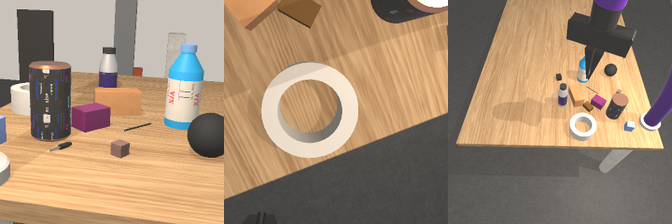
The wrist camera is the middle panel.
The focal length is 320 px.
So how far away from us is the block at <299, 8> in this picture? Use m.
0.370 meters
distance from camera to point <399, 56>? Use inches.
16.5 inches
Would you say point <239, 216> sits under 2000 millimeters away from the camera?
yes
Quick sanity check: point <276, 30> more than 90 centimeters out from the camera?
no
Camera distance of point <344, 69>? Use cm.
41.3 centimeters
